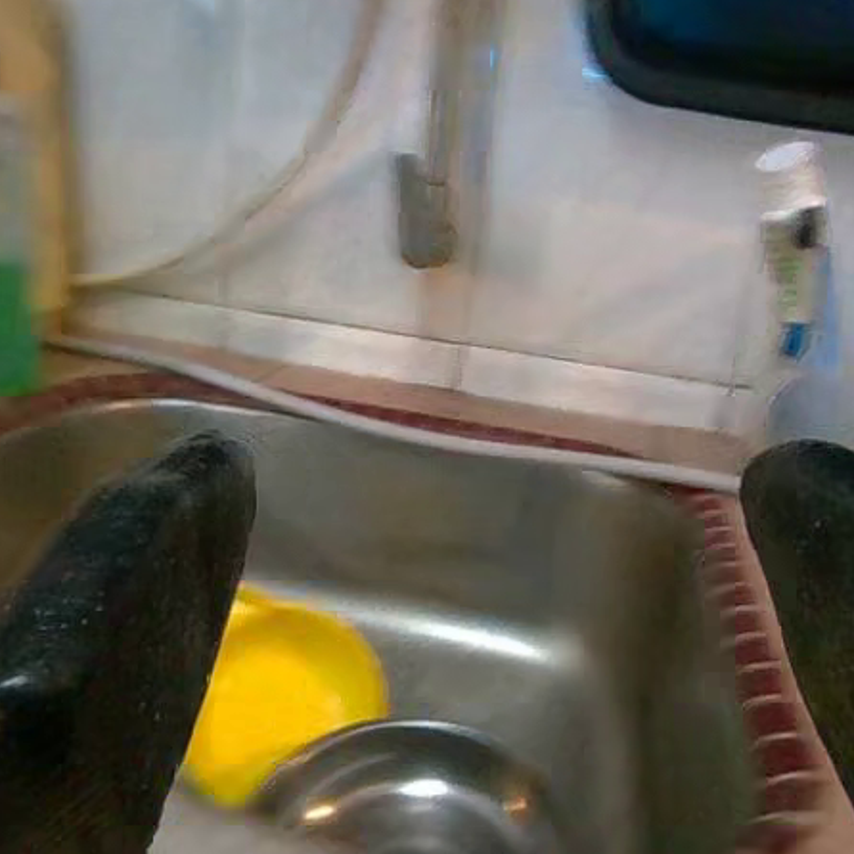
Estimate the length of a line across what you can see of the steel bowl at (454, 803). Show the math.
Real size ≈ 13.7 cm
Opposite edges: (299, 752), (559, 838)
Size in the image = sqrt((559 - 299)^2 + (838 - 752)^2) = 274 px
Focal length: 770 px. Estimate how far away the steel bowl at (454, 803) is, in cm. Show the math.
Distance from the camera = focal length * real size / size in the image = 770 * 13.7 / 274 = 38.5 cm
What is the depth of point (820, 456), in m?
0.092
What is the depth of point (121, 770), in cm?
6.5
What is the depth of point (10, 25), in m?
0.479
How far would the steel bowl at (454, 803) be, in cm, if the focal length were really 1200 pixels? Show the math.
Distance from the camera = focal length * real size / size in the image = 1200 * 13.7 / 274 = 60.0 cm
